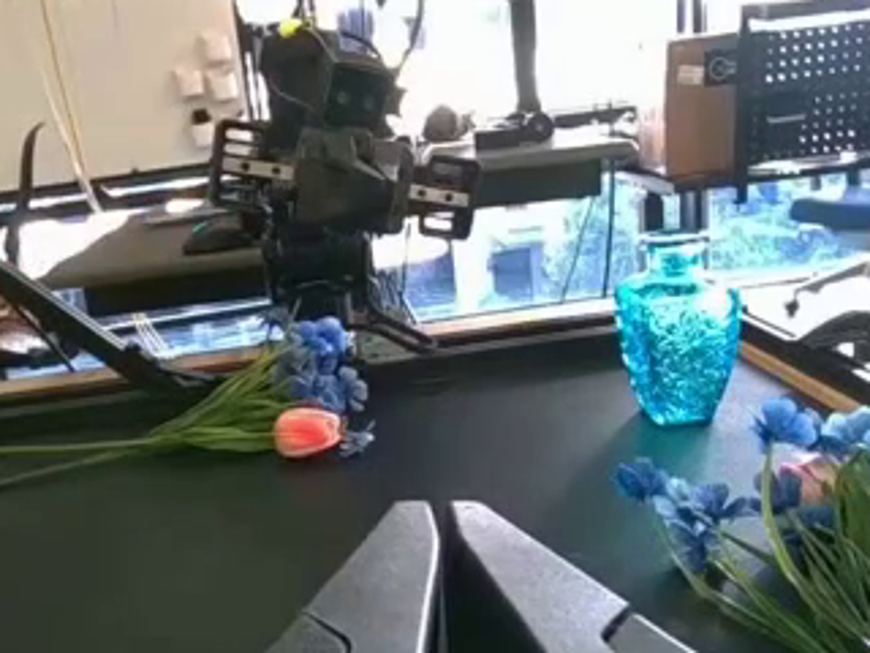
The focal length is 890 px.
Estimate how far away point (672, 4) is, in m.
3.358
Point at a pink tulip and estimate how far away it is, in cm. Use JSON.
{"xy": [305, 428], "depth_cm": 61.3}
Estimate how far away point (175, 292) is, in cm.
112.7
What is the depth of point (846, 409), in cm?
59.5
